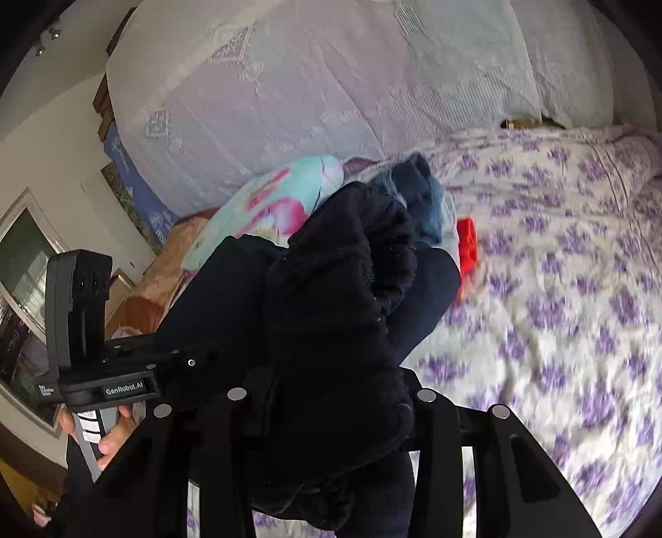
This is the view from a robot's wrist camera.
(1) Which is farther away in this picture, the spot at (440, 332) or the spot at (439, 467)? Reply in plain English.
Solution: Looks like the spot at (440, 332).
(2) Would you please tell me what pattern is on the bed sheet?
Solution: Purple flowers on white
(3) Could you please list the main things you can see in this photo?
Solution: Gripper, dark clothing, other fabrics, bed, window, hand
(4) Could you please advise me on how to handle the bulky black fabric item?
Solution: Grip a thick fold firmly and lift it slowly so that it doesn't drag the other clothes along.
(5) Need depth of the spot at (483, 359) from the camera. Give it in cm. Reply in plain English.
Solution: The spot at (483, 359) sits about 26.9 cm away.
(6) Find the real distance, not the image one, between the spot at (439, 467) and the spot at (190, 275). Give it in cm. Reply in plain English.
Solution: Best guess: 83.2 cm.
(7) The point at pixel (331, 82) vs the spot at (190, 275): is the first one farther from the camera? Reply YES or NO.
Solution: NO
